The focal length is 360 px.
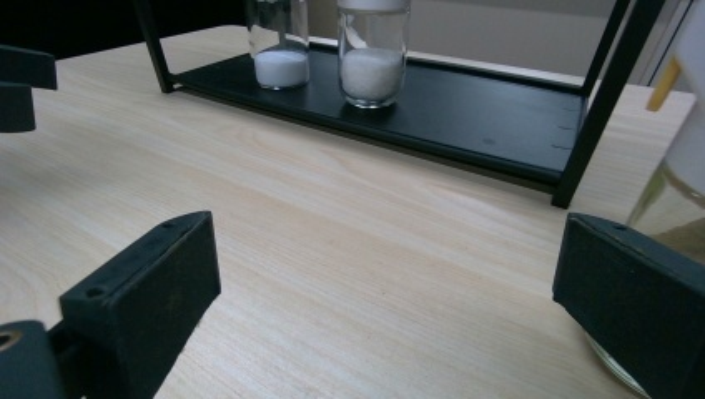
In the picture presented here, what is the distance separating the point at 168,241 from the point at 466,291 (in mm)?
144

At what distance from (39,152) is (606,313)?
361 millimetres

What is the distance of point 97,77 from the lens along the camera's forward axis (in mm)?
421

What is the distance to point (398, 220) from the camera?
0.216 metres

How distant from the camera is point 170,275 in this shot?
62mm

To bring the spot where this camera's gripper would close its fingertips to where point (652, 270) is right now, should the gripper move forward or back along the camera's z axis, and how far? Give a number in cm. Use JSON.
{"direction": "back", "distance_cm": 4.4}

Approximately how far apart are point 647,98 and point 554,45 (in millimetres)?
1240

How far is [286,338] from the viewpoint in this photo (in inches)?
5.97

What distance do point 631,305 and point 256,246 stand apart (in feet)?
0.539

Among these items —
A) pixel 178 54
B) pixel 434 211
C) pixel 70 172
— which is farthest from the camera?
pixel 178 54

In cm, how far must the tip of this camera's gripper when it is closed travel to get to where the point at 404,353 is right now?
6.7

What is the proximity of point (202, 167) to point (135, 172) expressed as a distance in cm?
4.5

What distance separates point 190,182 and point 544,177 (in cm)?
23.4

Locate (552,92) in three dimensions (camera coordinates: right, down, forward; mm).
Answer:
(205, -109, 367)

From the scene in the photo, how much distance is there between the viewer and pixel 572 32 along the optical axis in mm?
1375

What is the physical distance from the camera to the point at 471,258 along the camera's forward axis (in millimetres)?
192

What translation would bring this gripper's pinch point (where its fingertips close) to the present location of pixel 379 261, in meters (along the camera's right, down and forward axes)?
(0.006, 0.026, 0.076)

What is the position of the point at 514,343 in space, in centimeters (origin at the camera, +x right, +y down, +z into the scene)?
(6.8, 6.1, 15.1)

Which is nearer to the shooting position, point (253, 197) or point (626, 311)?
point (626, 311)

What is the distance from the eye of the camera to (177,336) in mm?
65

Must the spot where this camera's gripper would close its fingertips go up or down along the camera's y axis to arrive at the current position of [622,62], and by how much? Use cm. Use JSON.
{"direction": "up", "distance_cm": 7.4}

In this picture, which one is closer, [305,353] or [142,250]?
[142,250]

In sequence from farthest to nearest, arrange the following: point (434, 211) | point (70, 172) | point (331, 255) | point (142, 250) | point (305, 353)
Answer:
point (70, 172), point (434, 211), point (331, 255), point (305, 353), point (142, 250)

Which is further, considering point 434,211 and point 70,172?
point 70,172

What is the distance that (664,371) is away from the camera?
0.067 meters

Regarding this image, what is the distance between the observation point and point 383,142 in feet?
0.960

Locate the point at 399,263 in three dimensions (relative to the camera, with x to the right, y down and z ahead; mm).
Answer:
(25, 33, 188)
